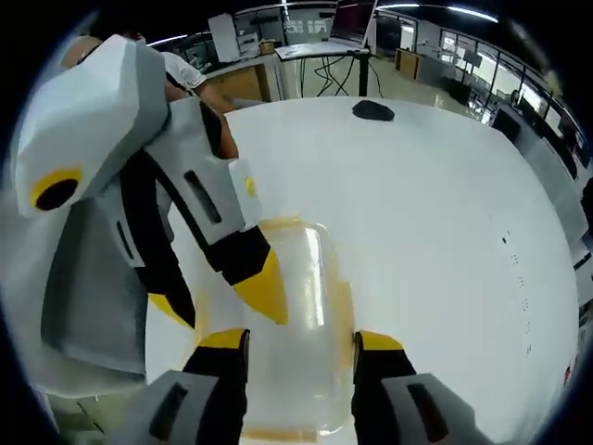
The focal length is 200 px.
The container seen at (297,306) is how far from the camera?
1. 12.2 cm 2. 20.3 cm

2. 20.3 cm

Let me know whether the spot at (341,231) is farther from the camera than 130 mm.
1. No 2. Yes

2. Yes

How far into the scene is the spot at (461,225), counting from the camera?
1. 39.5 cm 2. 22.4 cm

2. 22.4 cm

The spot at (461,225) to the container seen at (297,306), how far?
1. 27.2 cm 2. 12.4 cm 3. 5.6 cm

1. 27.2 cm

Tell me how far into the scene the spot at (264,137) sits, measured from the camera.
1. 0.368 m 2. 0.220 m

1. 0.368 m

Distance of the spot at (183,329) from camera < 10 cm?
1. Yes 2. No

2. No

